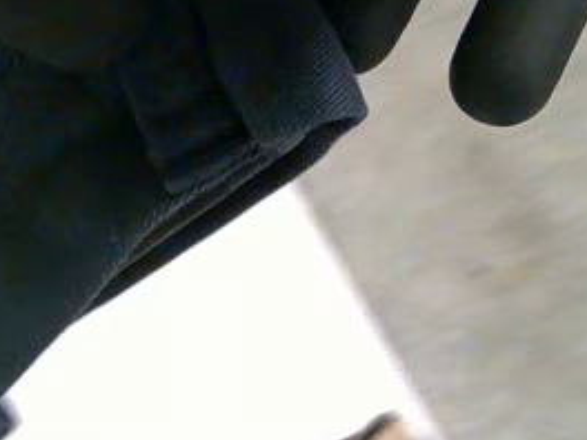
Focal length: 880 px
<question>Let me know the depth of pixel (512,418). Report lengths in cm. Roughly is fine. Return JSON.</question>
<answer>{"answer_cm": 76}</answer>
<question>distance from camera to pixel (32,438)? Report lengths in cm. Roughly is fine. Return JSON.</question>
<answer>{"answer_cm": 43}</answer>
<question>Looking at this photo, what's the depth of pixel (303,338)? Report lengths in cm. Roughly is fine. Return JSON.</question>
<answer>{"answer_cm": 67}</answer>
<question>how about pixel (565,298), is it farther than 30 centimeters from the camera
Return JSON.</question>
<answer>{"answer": true}</answer>
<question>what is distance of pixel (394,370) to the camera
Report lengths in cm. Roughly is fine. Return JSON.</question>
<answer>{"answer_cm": 78}</answer>
